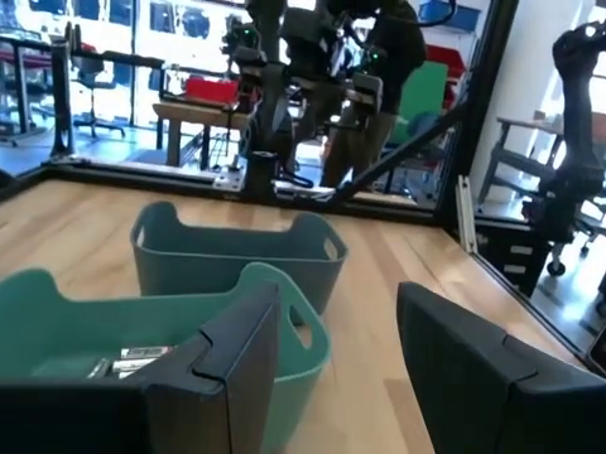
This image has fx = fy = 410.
* **nearer of point (445,349) and point (457,122):** Point (445,349).
* **lens-to-point (61,145) distance:** 276.6 centimeters.
* **measured distance point (448,44) to point (445,349):** 383.1 centimeters.
* **closer to viewer point (386,256) vs point (448,44):** Point (386,256).
